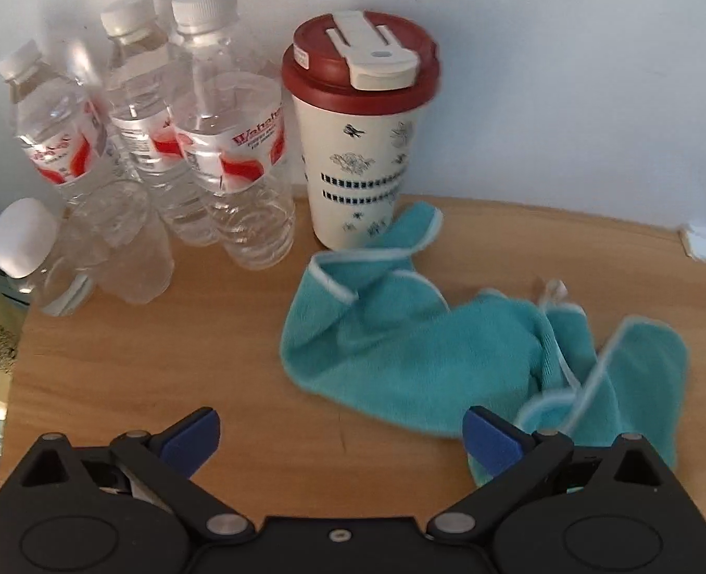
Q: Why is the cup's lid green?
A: The cup's lid isn't green; it is dark red with a white flap on top.
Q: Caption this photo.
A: A robot gripper reaches over a wooden surface holding a crumpled cloth, plastic bottles and a lidded cup.
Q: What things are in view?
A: Clear plastic bottles, a lidded cup, a teal cloth, a wooden surface, a gripper
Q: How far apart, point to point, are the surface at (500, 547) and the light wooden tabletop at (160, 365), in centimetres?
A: About 29.0 centimetres
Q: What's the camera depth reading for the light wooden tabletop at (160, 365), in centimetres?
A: About 27.8 centimetres
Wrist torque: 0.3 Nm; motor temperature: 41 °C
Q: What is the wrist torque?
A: 0.3 Nm
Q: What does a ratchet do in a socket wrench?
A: It lets the handle swing back without turning the fastener, so you needn't reposition the wrench.
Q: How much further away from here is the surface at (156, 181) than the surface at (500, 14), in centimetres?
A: About 5.8 centimetres
